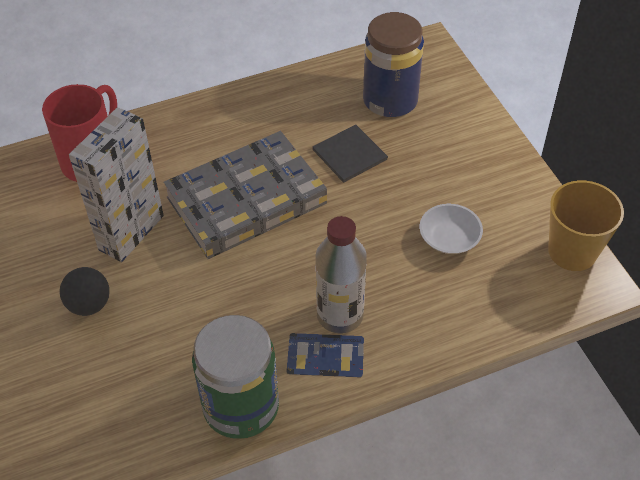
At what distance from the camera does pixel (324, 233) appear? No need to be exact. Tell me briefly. 48 inches.
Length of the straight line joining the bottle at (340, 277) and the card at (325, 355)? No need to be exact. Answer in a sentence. I'd say 5 inches.
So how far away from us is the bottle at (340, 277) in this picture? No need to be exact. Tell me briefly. Roughly 41 inches.
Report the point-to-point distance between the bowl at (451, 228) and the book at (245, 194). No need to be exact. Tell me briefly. ~10 inches
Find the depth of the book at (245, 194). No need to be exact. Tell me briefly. Roughly 48 inches.
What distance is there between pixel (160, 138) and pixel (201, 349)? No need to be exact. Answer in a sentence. The distance is about 17 inches.
